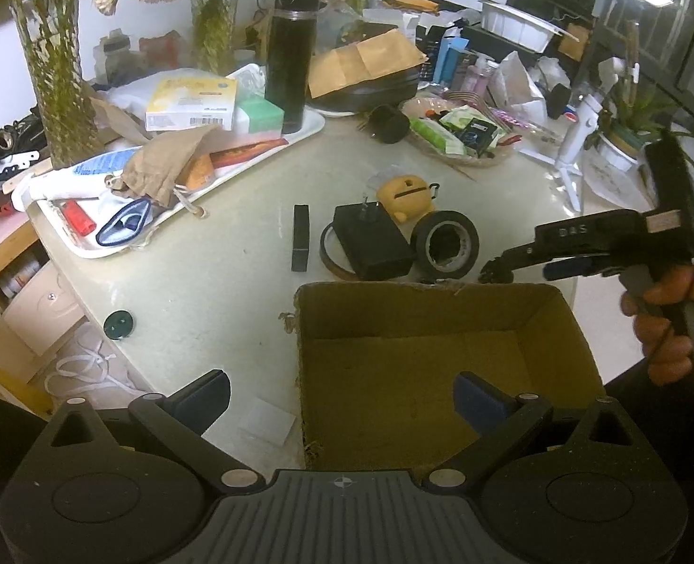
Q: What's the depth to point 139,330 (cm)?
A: 27.4 cm
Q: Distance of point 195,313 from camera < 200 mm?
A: no
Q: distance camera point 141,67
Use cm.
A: 58.5 cm
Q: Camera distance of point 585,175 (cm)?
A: 107.4 cm
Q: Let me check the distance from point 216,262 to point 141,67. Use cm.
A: 62.8 cm
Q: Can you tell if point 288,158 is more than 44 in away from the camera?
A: no
